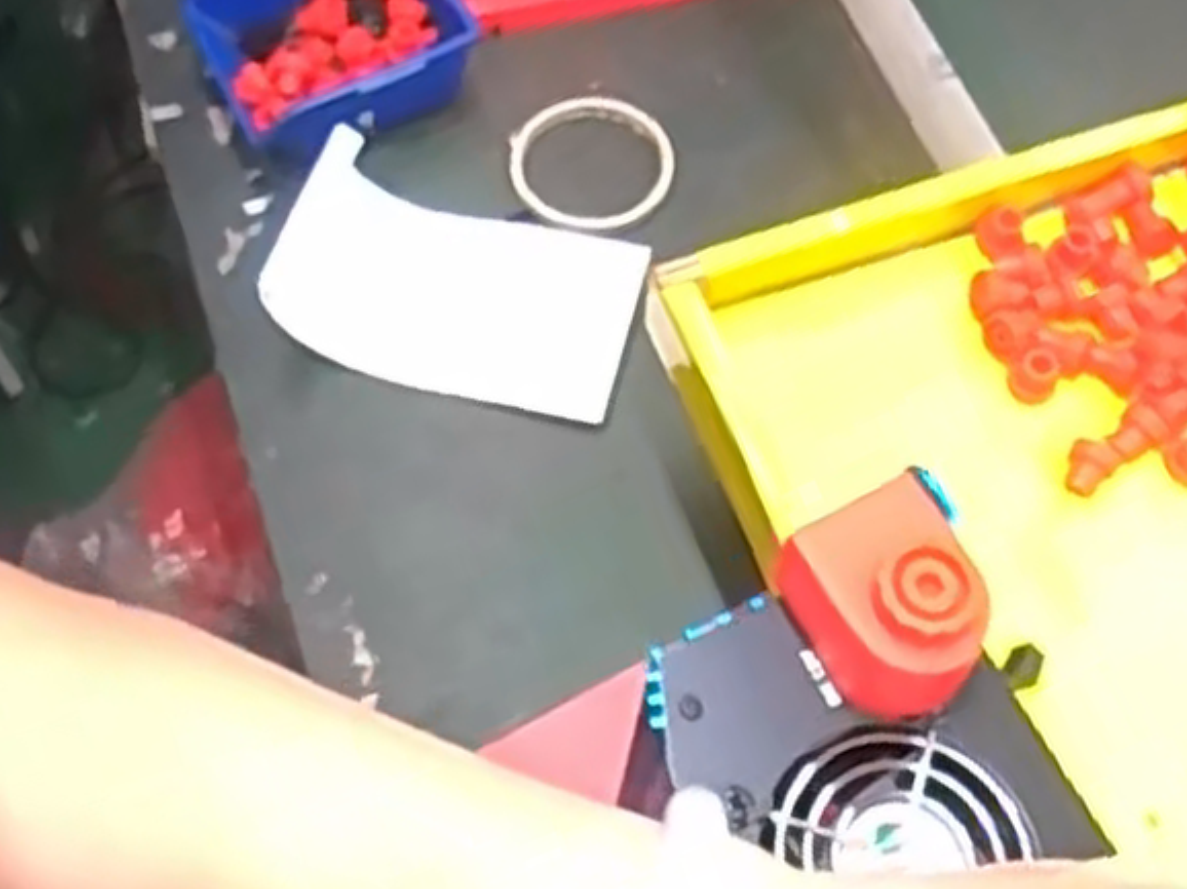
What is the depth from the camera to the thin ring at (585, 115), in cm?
82.6
